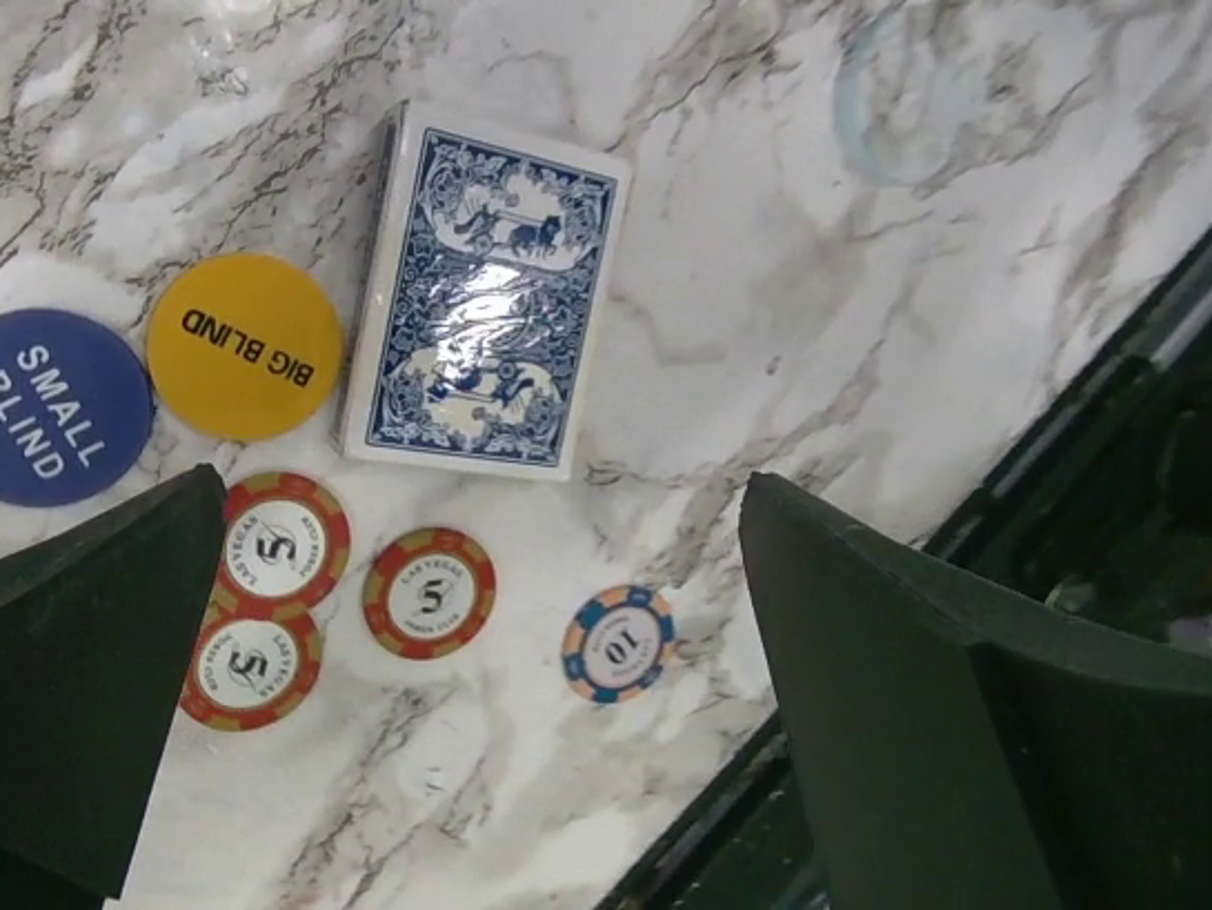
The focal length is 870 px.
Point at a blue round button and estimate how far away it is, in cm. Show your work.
Pixel: (38, 397)
Edge pixels: (40, 310), (40, 506)
Apparent size = 506 - 310 = 196 px
Actual size ~ 4.7 cm
Depth = focal length * actual size / apparent size = 870 * 4.7 / 196 = 20.9 cm
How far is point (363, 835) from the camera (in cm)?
26.2
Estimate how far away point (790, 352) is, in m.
0.290
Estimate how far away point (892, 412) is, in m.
0.313
